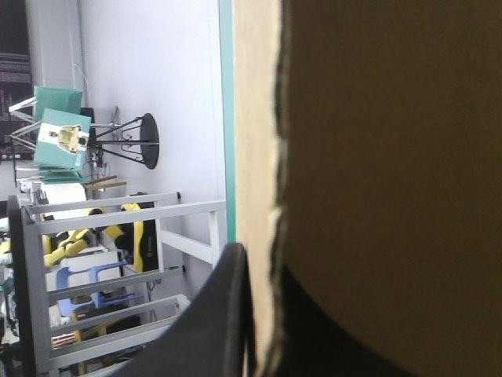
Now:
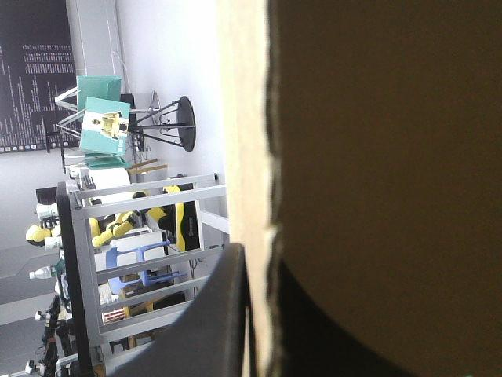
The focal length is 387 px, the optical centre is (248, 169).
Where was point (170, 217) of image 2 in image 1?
[128, 236]
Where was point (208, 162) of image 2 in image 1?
[171, 180]
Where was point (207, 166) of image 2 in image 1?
[169, 185]
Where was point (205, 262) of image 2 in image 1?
[163, 284]
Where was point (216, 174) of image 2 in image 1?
[178, 193]
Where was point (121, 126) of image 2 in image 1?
[80, 139]
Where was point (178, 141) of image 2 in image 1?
[140, 158]
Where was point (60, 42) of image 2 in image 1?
[17, 50]
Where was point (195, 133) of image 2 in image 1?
[158, 150]
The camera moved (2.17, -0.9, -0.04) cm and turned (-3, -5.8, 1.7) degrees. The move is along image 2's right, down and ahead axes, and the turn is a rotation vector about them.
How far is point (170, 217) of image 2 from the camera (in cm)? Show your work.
Match in image 1: (128, 236)
Lens distortion: small
Without the rotation = (128, 236) rotated by (3, 5.8, -1.7) degrees = (172, 217)
Parallax in x = 172 - 170 = 2 px, too small to triangulate
Depth ≈ 371.6 cm
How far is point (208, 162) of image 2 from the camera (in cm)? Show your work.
Match in image 1: (171, 180)
Lens distortion: small
Without the rotation = (171, 180) rotated by (3, 5.8, -1.7) degrees = (211, 161)
Parallax in x = 211 - 208 = 3 px, too small to triangulate
Depth ≈ 341.4 cm
